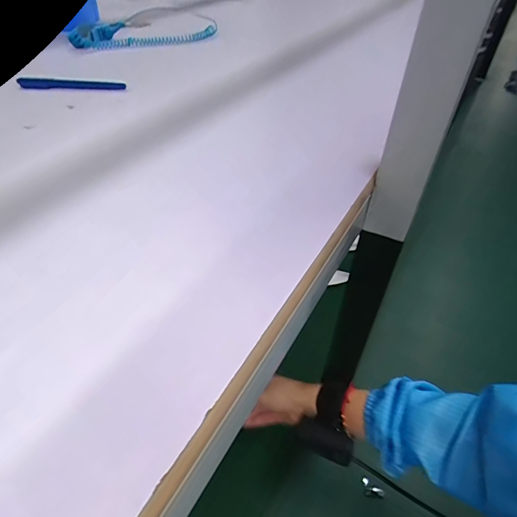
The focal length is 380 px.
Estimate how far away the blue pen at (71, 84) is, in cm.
48.9
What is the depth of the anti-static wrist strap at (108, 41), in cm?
67.5
